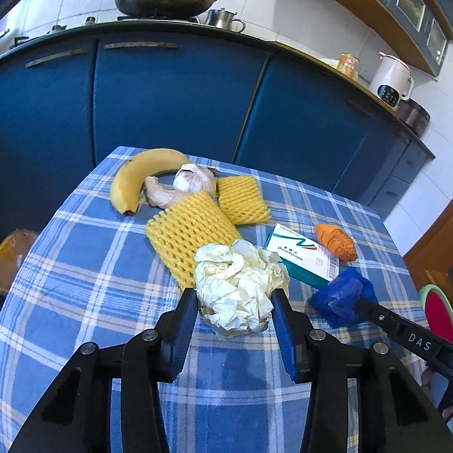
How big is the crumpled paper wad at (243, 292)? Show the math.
True span ~ 5.4 cm
Edges: (237, 240), (248, 333)
Apparent span = sqrt((248 - 237)**2 + (333 - 240)**2) = 94 px
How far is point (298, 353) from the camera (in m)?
0.07
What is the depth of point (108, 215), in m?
0.21
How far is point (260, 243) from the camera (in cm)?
24.7
